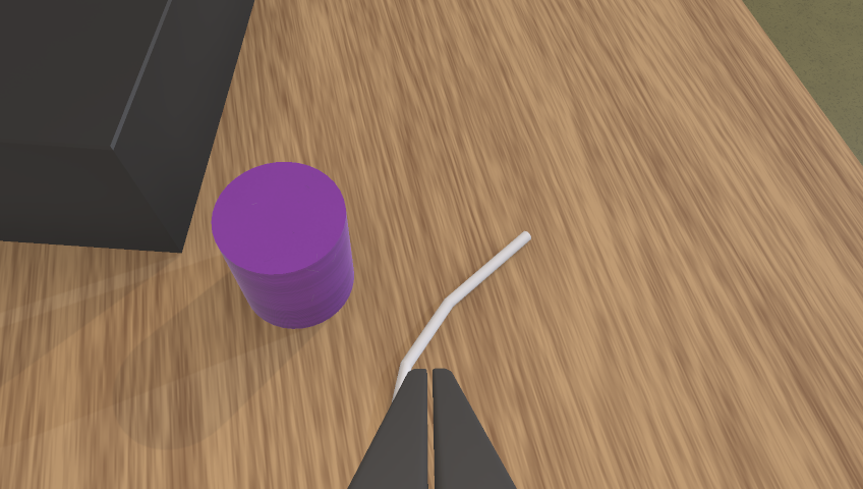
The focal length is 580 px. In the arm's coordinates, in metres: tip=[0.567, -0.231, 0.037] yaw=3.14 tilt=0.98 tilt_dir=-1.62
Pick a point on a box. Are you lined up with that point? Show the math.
Box: at (111, 116)
Where the gripper would land if it went straight down: (415, 449)
Error right in the picture ≈ -0.090 m
Error up in the picture ≈ 0.083 m
Picture right, in the arm's axes = (cos(yaw), sin(yaw)) = (cos(3.14), sin(3.14)) = (-1.000, 0.002)
Picture up, in the arm's axes = (-sin(yaw), cos(yaw)) = (-0.002, -1.000)
Move = error right × picture right + error up × picture up = -0.090 × (-1.000, 0.002) + 0.083 × (-0.002, -1.000) = (0.090, -0.083) m
Goal = tip + move = (0.567, -0.231) + (0.090, -0.083) = (0.657, -0.314) m
Distance to move = √(0.090² + (-0.083)²) = 0.122 m
Lined up (within 0.02 m)? 0.122 ≥ 0.02, so no
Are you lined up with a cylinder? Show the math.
Cylinder: at (286, 242)
Where the gripper would land if it went straight down: (415, 449)
Error right in the picture ≈ -0.040 m
Error up in the picture ≈ 0.053 m
Picture right, in the arm's axes = (cos(yaw), sin(yaw)) = (cos(3.14), sin(3.14)) = (-1.000, 0.002)
Picture up, in the arm's axes = (-sin(yaw), cos(yaw)) = (-0.002, -1.000)
Move = error right × picture right + error up × picture up = -0.040 × (-1.000, 0.002) + 0.053 × (-0.002, -1.000) = (0.040, -0.053) m
Goal = tip + move = (0.567, -0.231) + (0.040, -0.053) = (0.607, -0.284) m
Distance to move = √(0.040² + (-0.053)²) = 0.066 m
Lined up (within 0.02 m)? 0.066 ≥ 0.02, so no
